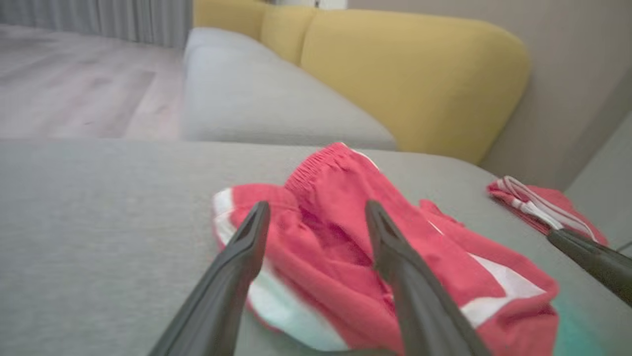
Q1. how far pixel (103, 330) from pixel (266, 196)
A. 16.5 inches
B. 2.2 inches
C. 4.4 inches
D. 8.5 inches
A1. C. 4.4 inches

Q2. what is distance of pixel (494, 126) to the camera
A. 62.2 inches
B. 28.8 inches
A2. B. 28.8 inches

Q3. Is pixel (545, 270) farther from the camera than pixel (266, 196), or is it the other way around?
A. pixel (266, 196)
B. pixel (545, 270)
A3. B. pixel (545, 270)

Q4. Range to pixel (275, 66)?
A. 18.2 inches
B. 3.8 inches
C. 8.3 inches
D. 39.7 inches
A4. D. 39.7 inches

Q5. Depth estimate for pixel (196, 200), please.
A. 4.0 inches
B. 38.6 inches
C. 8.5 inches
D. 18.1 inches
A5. C. 8.5 inches

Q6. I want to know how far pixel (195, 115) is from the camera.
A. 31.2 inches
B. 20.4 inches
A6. B. 20.4 inches

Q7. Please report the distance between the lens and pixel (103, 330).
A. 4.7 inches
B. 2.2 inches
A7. A. 4.7 inches

